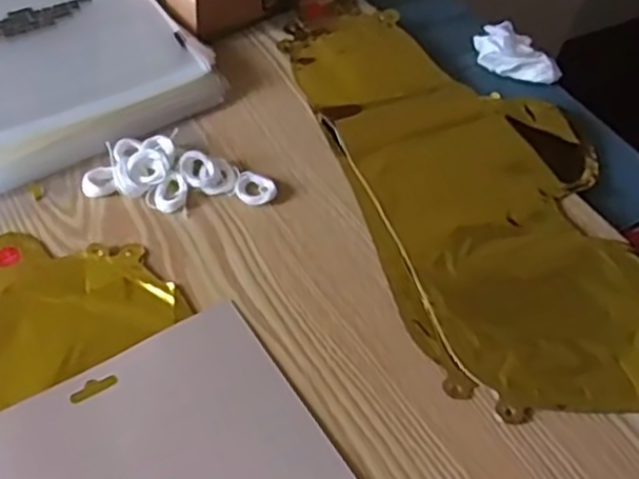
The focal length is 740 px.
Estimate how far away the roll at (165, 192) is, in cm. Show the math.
Edges: (152, 208), (184, 178)
Real size ≈ 3.0 cm
Size in pixels = √((184 − 152)² + (208 − 178)²) = 44 px
Depth = focal length × real size ÷ size in pixels = 740 × 3.0 ÷ 44 = 50.5 cm
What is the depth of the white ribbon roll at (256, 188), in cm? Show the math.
Edges: (233, 190), (278, 190)
Real size ≈ 3.1 cm
Size in pixels = 278 − 233 = 45 px
Depth = focal length × real size ÷ size in pixels = 740 × 3.1 ÷ 45 = 51.0 cm
